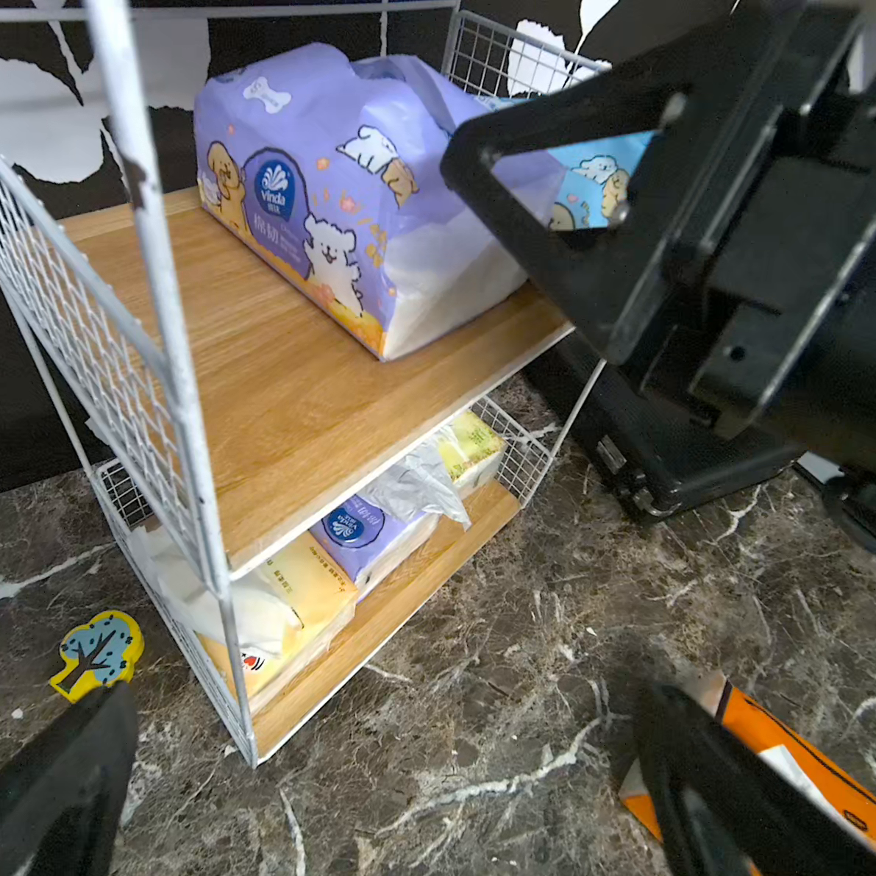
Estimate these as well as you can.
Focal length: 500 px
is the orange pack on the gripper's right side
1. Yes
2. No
1. Yes
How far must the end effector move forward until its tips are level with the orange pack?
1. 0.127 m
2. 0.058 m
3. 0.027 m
1. 0.127 m
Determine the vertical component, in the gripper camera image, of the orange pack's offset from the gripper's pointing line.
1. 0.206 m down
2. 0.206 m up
1. 0.206 m down
